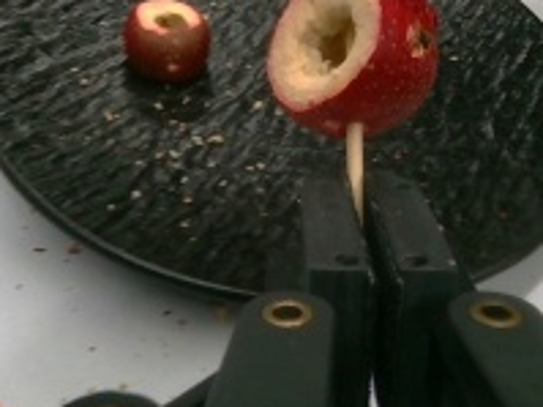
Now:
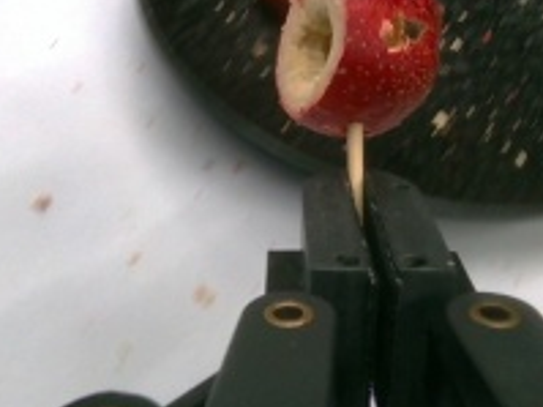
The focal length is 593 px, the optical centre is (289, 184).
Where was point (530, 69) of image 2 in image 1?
[428, 121]
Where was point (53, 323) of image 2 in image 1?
out of view
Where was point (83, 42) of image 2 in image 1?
out of view
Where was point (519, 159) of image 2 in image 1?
hidden
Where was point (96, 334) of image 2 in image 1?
out of view
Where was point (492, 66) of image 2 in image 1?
hidden
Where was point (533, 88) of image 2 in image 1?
[428, 143]
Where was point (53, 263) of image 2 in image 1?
out of view
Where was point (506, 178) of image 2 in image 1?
hidden
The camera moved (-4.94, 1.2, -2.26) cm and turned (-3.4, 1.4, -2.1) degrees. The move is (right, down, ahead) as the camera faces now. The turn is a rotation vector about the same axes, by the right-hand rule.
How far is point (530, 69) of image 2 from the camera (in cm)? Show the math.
In image 1: (428, 121)
Lens distortion: small
Without the rotation = (428, 121) rotated by (3.4, -1.4, 2.1) degrees = (417, 91)
Parallax in x = 417 − 530 = -113 px
Pixels from centre = 417 − 289 = 128 px
Depth = (focal length × move right − pixels from centre × move ahead) / parallax = (593 × (-4.94) − 128 × (-2.26)) / (-113) = (-2929.42 − (-289.28)) / (-113) = -2640.14 / (-113) = 23.4 cm
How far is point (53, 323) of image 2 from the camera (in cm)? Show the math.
In image 1: out of view, so can't triangulate
Estimated depth ≈ 14.8 cm
